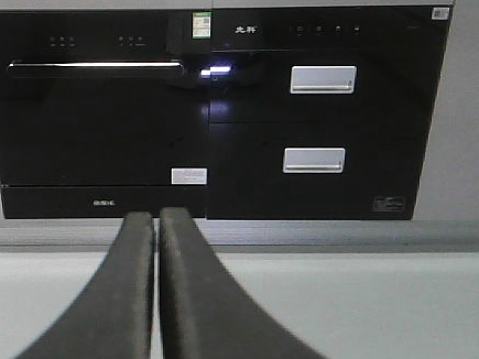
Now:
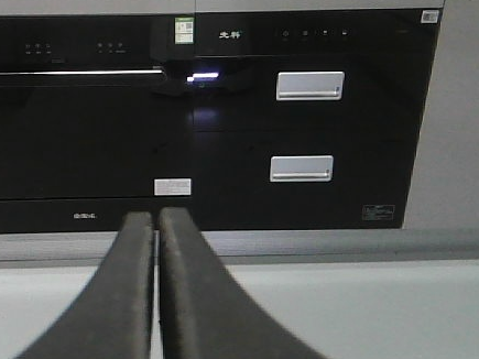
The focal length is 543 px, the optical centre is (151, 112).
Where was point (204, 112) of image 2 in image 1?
[219, 105]
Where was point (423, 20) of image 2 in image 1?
[434, 17]
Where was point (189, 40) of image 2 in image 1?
[207, 34]
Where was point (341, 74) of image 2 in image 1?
[353, 68]
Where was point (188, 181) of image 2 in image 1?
[204, 170]
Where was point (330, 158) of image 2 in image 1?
[342, 150]
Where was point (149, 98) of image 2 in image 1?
[167, 90]
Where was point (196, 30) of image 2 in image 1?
[213, 25]
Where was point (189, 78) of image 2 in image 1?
[204, 72]
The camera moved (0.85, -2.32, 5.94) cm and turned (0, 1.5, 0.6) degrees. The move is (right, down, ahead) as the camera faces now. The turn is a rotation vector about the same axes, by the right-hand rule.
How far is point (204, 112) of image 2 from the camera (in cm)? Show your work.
In image 1: (219, 105)
Lens distortion: small
Without the rotation = (219, 105) rotated by (0, -1.5, -0.6) degrees = (205, 104)
Parallax in y = 104 - 112 = -8 px, too small to triangulate
Estimated depth ≈ 138.3 cm
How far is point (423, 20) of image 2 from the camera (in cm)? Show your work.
In image 1: (434, 17)
Lens distortion: small
Without the rotation = (434, 17) rotated by (0, -1.5, -0.6) degrees = (415, 15)
Parallax in x = 415 - 423 = -8 px, too small to triangulate
Estimated depth ≈ 129.2 cm
